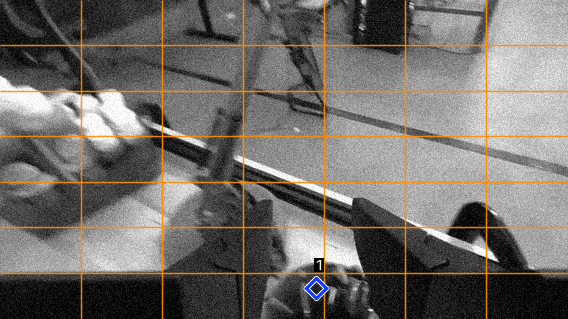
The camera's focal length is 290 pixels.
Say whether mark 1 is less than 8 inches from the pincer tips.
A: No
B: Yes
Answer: B: Yes
